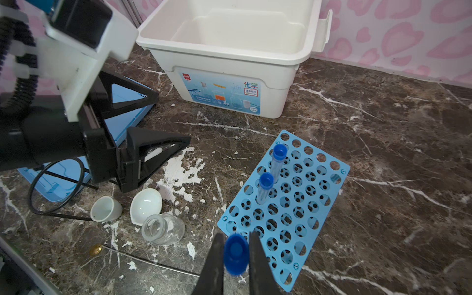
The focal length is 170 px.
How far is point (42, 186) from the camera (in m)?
0.38
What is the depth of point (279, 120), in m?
0.40
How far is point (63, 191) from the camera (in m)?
0.38
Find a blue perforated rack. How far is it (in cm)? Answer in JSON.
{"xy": [329, 179], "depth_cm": 26.9}
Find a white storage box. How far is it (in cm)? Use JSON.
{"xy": [229, 66], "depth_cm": 29.2}
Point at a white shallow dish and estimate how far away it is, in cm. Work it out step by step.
Pixel: (145, 204)
Edge pixels: (130, 215), (160, 195)
Size in the image = √((160 - 130)² + (215 - 195)²) = 36 px
Real size ≈ 6.6 cm
Depth = focal length · real size / size in the image = 170 · 6.6 / 36 = 31.2 cm
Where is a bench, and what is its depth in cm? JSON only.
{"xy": [382, 153], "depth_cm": 33.6}
